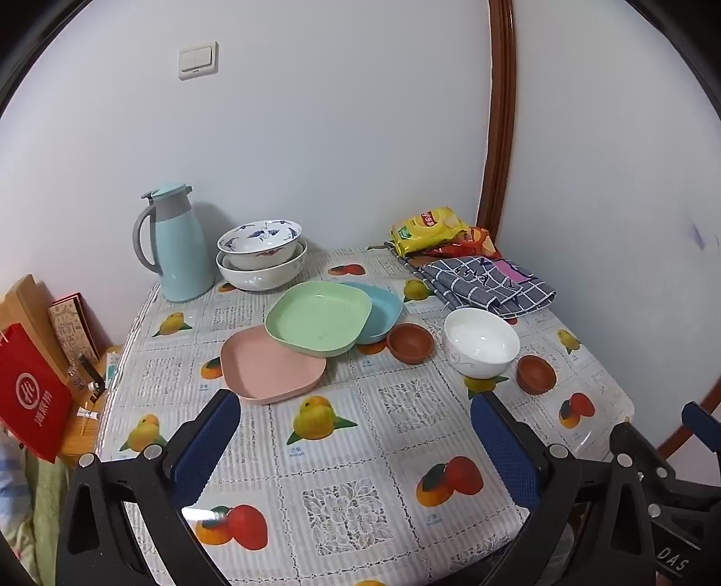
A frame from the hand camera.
**Question:** Is it the light blue thermos jug at (178, 246) or the folded checked cloth at (489, 282) that's farther from the camera?
**Answer:** folded checked cloth

**Question:** What is the depth value of the green plate at (318, 318) (meters)? Number only.
**Answer:** 0.423

**Question:** Distance of the table at (361, 451) from the lens (meters)? Number only.
**Answer:** 0.292

**Question:** From where the camera stands, is the blue plate at (381, 311) or the white bowl at (481, 341) closer?
**Answer:** white bowl

**Question:** Relative to the camera, is the pink plate at (273, 364) farther off than the spot at pixel (505, 185)? True or false?
**Answer:** False

**Question:** Report the depth value at the spot at pixel (481, 127). (Unit: meters) Number only.
**Answer:** 0.628

